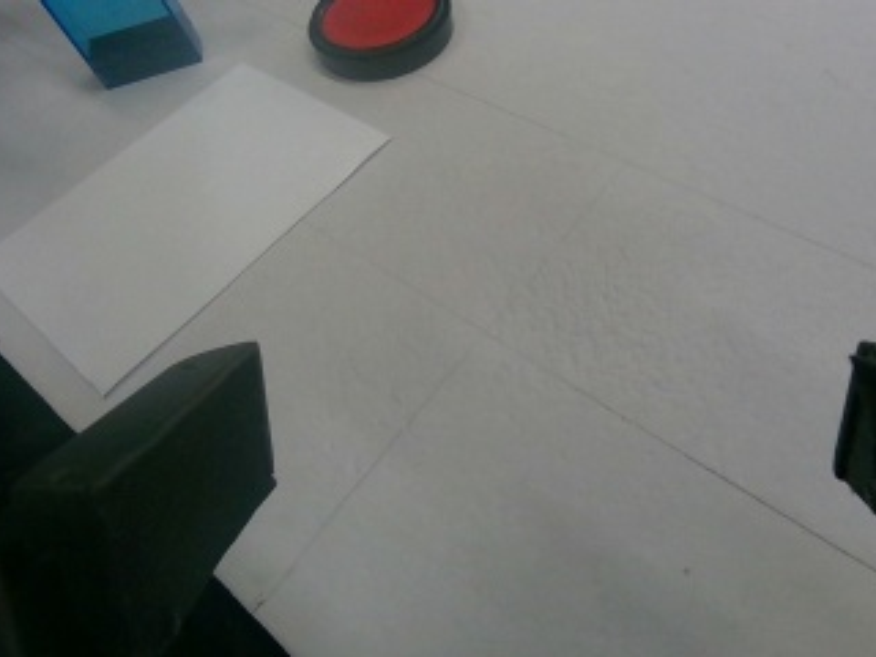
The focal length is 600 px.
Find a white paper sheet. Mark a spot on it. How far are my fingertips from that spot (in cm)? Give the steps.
Where the fingertips would meet: at (544, 362), depth ≈ 11.2 cm
White paper sheet: at (138, 247), depth ≈ 24.0 cm
Ahead = object depth - fingertip depth = 24.0 - 11.2 = 12.8 cm
Right of the fingertips ≈ -15.4 cm
Down from the fingertips ≈ -3.9 cm
Total distance = sqrt(ahead^2 + right^2 + down^2) = sqrt(12.8^2 + (-15.4)^2 + (-3.9)^2) = 20.4 cm
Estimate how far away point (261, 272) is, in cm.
22.6
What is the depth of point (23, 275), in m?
0.24
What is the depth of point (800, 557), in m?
0.16
